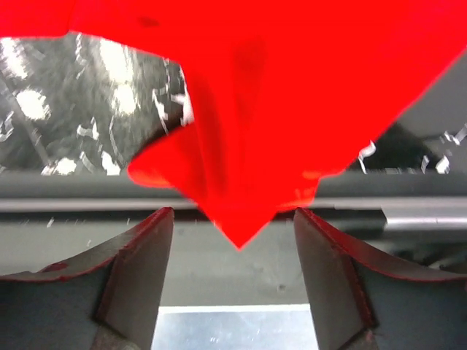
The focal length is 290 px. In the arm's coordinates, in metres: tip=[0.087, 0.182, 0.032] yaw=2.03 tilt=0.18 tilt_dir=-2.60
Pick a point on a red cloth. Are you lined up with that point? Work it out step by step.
Red cloth: pixel (297, 82)
Where the gripper would land: (233, 195)
Offset right in the image ≈ 0.029 m
Offset up in the image ≈ 0.061 m
Image right, in the arm's axes = (cos(yaw), sin(yaw)) = (cos(2.03), sin(2.03)) = (-0.443, 0.896)
Image up, in the arm's axes = (-sin(yaw), cos(yaw)) = (-0.896, -0.443)
Move = offset right * image right + offset up * image up = 0.029 * (-0.443, 0.896) + 0.061 * (-0.896, -0.443) = (-0.068, -0.001) m
Goal = tip + move = (0.087, 0.182) + (-0.068, -0.001) = (0.019, 0.181) m
Length of the move = sqrt((-0.068)^2 + (-0.001)^2) = 0.068 m
Lined up (within 0.02 m)? 0.068 >= 0.02, so no
